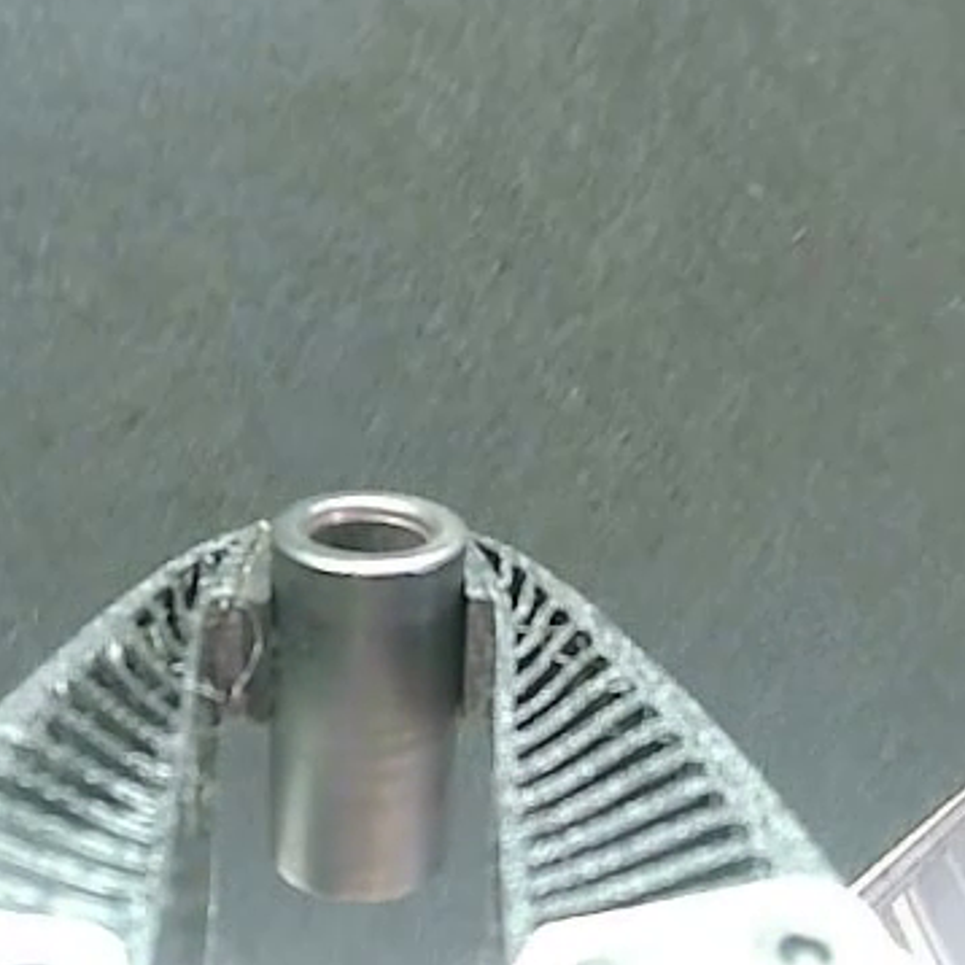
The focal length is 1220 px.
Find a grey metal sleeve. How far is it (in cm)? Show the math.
Position in the image: (365, 702)
Endpoints: (352, 901), (372, 495)
Size in the image = √((372 - 352)² + (901 - 495)²) = 406 px
Real size ≈ 4.3 cm
Distance = focal length × real size / size in the image = 1220 × 4.3 / 406 = 12.9 cm
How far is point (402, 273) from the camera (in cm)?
30.5
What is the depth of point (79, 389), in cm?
25.7
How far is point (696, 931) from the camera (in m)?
0.079
